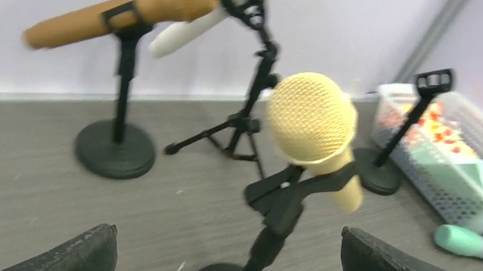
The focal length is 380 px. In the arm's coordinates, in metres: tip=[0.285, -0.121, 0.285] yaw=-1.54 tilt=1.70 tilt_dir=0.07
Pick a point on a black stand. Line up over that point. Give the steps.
Black stand: pixel (114, 146)
Going straight down, the gripper lands: below the picture
Offset right in the picture ~ -0.099 m
Offset up in the picture ~ 0.324 m
Picture right, in the arm's axes = (cos(yaw), sin(yaw)) = (cos(-1.54), sin(-1.54)) = (0.031, -1.000)
Picture up, in the arm's axes = (-sin(yaw), cos(yaw)) = (1.000, 0.031)
Move = offset right * picture right + offset up * picture up = -0.099 * (0.031, -1.000) + 0.324 * (1.000, 0.031) = (0.321, 0.109) m
Goal = tip + move = (0.285, -0.121) + (0.321, 0.109) = (0.606, -0.012) m
Distance to move = sqrt(0.321**2 + 0.109**2) = 0.339 m
Lined up already (within 0.02 m)? 0.339 >= 0.02, so no
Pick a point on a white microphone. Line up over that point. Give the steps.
White microphone: pixel (181, 32)
Going straight down, the gripper lands: below the picture
Offset right in the picture ~ -0.044 m
Offset up in the picture ~ 0.404 m
Picture right, in the arm's axes = (cos(yaw), sin(yaw)) = (cos(-1.54), sin(-1.54)) = (0.031, -1.000)
Picture up, in the arm's axes = (-sin(yaw), cos(yaw)) = (1.000, 0.031)
Move = offset right * picture right + offset up * picture up = -0.044 * (0.031, -1.000) + 0.404 * (1.000, 0.031) = (0.403, 0.057) m
Goal = tip + move = (0.285, -0.121) + (0.403, 0.057) = (0.688, -0.064) m
Distance to move = sqrt(0.403**2 + 0.057**2) = 0.407 m
Lined up already (within 0.02 m)? 0.407 >= 0.02, so no
